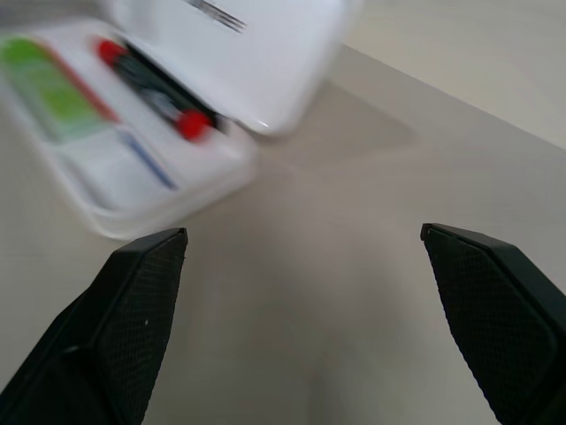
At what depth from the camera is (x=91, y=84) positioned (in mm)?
229

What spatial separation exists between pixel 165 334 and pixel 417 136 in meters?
0.20

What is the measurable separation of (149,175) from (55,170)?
49mm

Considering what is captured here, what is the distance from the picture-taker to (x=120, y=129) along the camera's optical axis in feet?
0.66

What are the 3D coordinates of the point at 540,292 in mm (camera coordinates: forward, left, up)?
(63, -48, -15)

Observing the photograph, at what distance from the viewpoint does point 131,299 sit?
2.57 inches

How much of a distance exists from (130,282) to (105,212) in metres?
0.11

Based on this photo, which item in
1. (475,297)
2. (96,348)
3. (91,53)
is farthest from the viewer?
(91,53)

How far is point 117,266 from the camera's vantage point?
70 mm

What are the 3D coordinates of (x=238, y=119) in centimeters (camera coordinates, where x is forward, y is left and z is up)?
(21.3, 2.4, 5.7)

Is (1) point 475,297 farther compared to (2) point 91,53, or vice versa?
(2) point 91,53

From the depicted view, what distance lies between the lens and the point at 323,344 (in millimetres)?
116

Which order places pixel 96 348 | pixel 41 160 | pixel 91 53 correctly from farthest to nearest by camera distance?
pixel 91 53 > pixel 41 160 > pixel 96 348

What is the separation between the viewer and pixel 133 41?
0.26m

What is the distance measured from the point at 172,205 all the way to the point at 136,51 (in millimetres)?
138

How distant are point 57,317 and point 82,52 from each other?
25.7 cm

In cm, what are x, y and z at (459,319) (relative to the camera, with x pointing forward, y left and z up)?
(8.2, -4.3, -2.5)

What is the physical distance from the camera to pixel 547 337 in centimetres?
5.8

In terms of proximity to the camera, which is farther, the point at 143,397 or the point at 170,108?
the point at 170,108

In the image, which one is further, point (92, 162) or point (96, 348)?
point (92, 162)

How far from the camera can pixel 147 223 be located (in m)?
0.16

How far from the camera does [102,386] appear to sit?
0.188 feet
